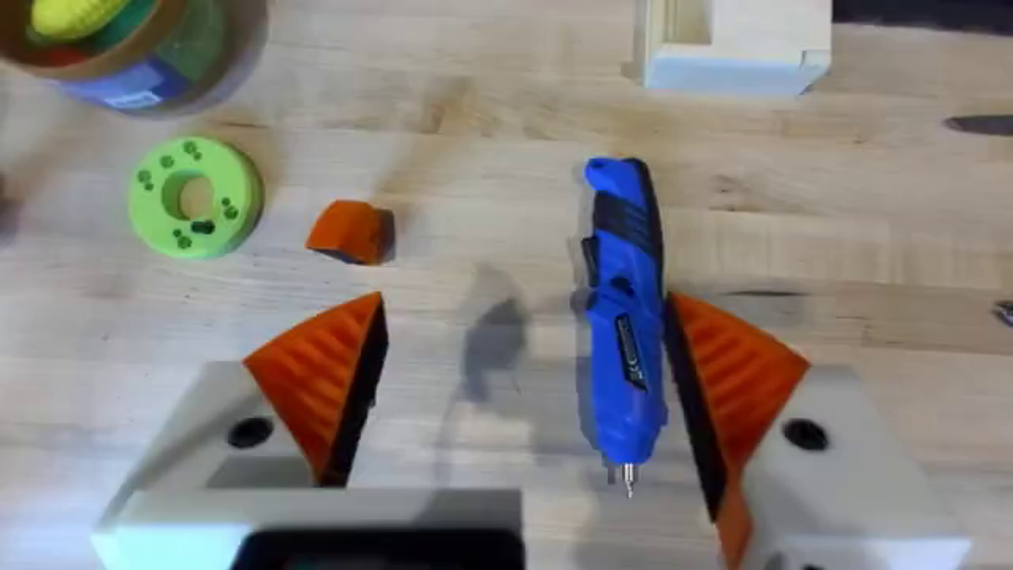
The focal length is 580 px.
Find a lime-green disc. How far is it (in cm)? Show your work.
Pixel: (187, 159)
Opposite edges: (130, 197), (261, 197)
Apparent span = 261 - 130 = 131 px
Real span ≈ 9.0 cm
Depth = focal length · real span / apparent span = 580 · 9.0 / 131 = 39.8 cm
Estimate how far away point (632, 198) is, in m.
0.386
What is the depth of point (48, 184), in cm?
43.5
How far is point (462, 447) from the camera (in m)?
0.409
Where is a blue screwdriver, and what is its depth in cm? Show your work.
Pixel: (624, 246)
Opposite edges: (619, 160), (629, 495)
Apparent span = √((629 - 619)² + (495 - 160)²) = 335 px
Real span ≈ 22.9 cm
Depth = focal length · real span / apparent span = 580 · 22.9 / 335 = 39.6 cm
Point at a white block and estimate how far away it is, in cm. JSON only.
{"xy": [730, 46], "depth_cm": 37.9}
